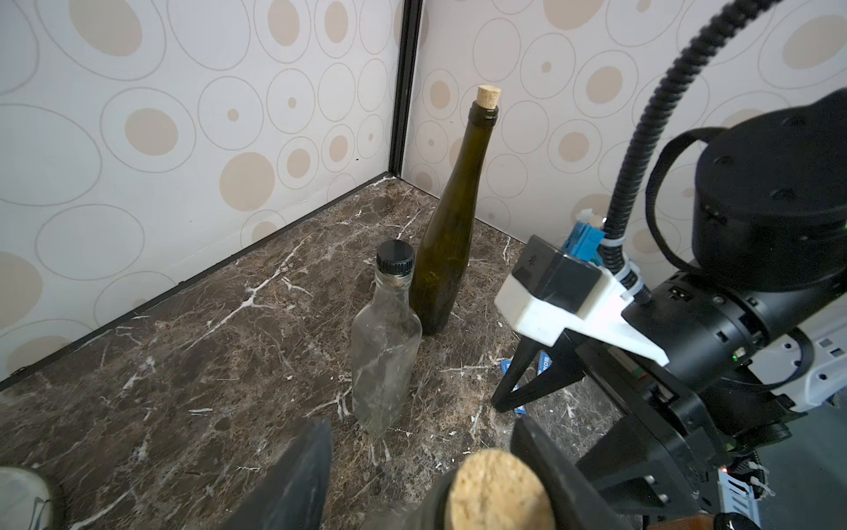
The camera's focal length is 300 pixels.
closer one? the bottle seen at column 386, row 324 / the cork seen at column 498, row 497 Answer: cork
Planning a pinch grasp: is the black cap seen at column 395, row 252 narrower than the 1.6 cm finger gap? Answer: no
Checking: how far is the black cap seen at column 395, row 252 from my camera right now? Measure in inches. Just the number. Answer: 8.5
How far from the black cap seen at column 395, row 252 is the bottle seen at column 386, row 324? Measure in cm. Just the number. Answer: 6.8
